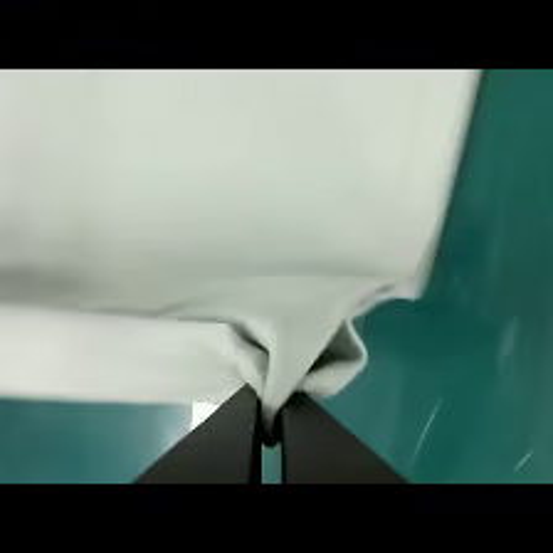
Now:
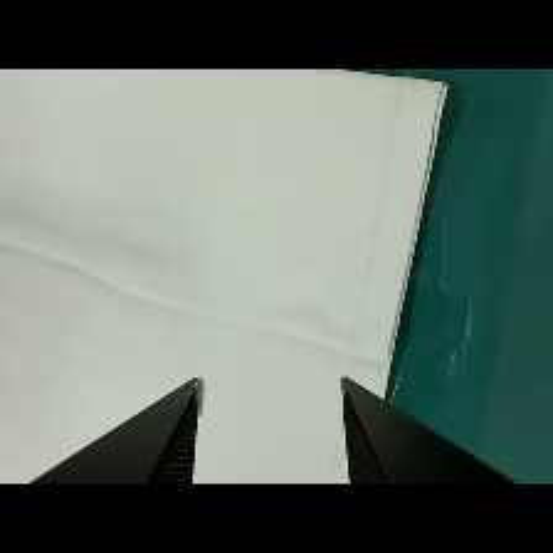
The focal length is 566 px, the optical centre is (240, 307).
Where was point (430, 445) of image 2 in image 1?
on the gripper
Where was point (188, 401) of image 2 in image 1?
on the gripper
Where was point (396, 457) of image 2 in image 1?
on the gripper
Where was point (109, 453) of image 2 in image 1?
on the gripper
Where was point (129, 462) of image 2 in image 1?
on the gripper
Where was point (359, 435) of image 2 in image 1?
on the gripper
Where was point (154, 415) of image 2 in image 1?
on the gripper
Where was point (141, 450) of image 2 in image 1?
on the gripper
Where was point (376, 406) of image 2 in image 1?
on the gripper
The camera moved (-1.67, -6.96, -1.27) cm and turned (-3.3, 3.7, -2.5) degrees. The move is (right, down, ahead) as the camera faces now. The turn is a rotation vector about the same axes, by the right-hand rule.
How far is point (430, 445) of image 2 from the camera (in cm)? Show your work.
In image 1: it moves with the camera, so can't triangulate
Estimated depth ≈ 11.8 cm
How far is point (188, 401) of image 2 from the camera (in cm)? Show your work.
In image 1: it moves with the camera, so can't triangulate
Estimated depth ≈ 14.9 cm
